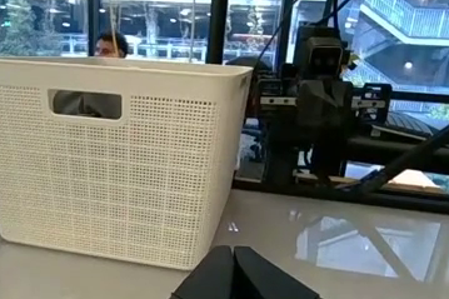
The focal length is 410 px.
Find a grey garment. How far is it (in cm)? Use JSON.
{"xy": [73, 103], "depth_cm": 42.8}
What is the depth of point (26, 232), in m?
0.507
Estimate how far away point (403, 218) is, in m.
0.672
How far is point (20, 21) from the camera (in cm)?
343.9
